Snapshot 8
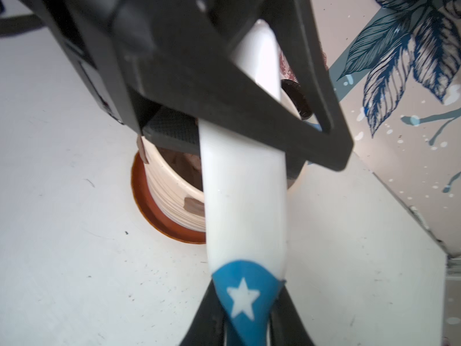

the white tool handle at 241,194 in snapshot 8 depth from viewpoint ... 68 millimeters
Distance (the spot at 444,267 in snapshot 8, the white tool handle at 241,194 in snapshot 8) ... 767 millimeters
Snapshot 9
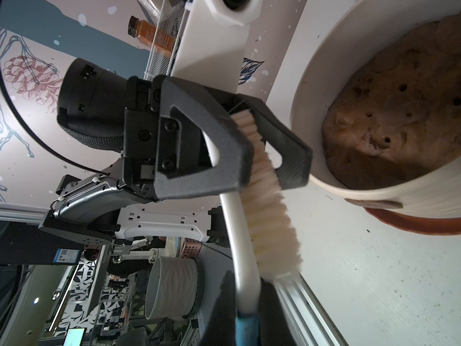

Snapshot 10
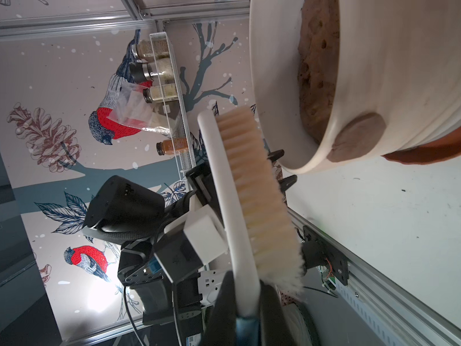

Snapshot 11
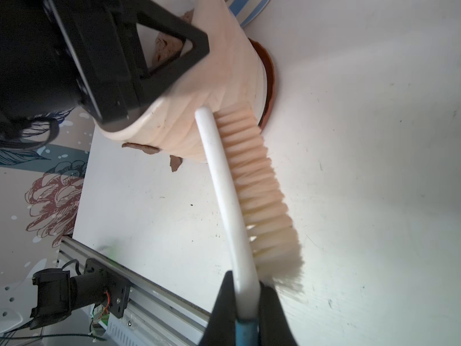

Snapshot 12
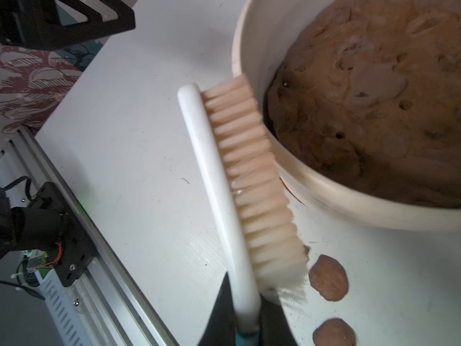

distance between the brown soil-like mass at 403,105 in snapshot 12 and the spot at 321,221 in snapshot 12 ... 144 millimeters
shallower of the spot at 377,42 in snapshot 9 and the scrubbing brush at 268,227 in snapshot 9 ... The scrubbing brush at 268,227 in snapshot 9
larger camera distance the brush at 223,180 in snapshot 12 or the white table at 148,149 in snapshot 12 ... The white table
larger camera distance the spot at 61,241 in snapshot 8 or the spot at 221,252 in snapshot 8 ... The spot at 61,241 in snapshot 8
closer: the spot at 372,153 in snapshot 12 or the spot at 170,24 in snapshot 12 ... The spot at 372,153 in snapshot 12
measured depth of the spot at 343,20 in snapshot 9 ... 209 millimeters
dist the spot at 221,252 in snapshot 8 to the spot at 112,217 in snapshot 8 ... 291 millimeters
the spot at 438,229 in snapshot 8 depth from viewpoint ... 548 millimeters
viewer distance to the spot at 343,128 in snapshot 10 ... 124 millimeters
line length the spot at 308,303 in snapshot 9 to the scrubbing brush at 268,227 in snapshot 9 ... 374 millimeters
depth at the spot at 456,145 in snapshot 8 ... 433 millimeters
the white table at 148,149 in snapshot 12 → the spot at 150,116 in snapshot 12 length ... 64 millimeters
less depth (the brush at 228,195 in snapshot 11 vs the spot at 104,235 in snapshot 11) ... The brush at 228,195 in snapshot 11
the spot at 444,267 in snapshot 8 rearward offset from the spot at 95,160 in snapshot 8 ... 167 millimeters
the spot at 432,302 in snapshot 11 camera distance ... 174 millimeters
